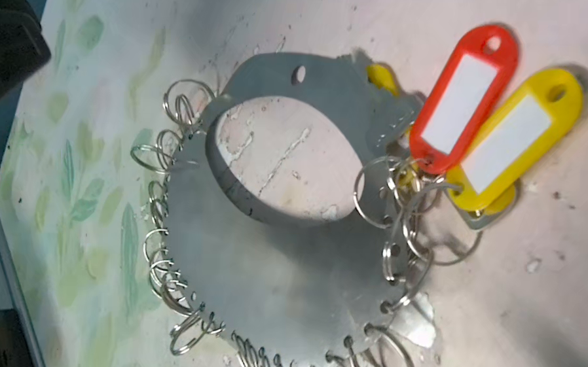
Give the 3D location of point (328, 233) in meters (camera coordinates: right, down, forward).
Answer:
(0.015, 0.019, 0.180)

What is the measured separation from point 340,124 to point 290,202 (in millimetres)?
41

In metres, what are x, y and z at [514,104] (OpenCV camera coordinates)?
(0.064, -0.022, 0.119)

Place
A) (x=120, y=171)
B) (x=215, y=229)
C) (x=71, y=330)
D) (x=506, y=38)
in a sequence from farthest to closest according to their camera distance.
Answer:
(x=71, y=330), (x=120, y=171), (x=215, y=229), (x=506, y=38)

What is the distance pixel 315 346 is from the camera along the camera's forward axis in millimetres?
177

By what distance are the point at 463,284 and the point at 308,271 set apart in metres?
0.07

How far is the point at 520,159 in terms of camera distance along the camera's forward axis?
0.12 metres

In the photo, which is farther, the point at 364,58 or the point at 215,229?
the point at 215,229

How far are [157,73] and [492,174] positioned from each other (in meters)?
0.24

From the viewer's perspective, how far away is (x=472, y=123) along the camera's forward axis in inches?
5.13

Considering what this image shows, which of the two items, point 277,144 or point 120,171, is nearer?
point 277,144

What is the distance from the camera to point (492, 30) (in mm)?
132

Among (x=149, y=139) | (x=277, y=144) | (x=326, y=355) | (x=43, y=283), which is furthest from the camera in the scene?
(x=43, y=283)

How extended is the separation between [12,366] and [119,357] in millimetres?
160

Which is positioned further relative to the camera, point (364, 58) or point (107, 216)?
point (107, 216)

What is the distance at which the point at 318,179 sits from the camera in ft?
0.62

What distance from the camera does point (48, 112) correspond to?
0.46 m

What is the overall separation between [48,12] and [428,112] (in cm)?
44.5

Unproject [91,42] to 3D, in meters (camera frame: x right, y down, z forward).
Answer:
(-0.144, -0.100, 0.402)

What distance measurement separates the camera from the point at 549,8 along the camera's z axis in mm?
120

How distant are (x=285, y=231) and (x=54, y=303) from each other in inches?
10.75

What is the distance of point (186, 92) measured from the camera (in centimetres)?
28.2

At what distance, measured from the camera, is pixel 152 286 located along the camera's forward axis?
0.29 meters
